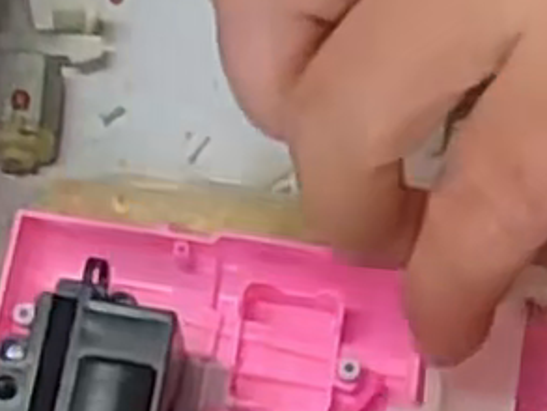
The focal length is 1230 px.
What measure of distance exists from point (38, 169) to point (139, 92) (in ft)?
0.110

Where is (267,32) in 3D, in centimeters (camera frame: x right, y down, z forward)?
(-0.1, -2.8, 20.2)

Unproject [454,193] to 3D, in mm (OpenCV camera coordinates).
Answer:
(29, -2, 197)

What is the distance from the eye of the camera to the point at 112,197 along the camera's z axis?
0.273m

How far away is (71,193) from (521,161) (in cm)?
11.7

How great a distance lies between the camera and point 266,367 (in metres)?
0.266

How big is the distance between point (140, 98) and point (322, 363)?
94 millimetres

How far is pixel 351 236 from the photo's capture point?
0.215 meters

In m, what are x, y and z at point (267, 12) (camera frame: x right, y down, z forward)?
(-0.001, -0.031, 0.201)

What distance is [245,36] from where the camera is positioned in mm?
203

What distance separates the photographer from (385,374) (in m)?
0.264

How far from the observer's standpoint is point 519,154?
19.0 cm

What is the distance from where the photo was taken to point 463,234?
0.654 feet

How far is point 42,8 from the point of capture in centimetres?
31.1

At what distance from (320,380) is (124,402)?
0.183ft

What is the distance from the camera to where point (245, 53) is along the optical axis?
0.204 meters
